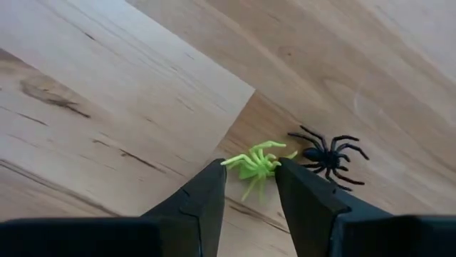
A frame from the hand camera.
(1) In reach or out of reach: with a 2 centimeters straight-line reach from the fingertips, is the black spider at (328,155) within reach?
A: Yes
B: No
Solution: B
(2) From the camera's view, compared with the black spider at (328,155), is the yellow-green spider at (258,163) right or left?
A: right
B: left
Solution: B
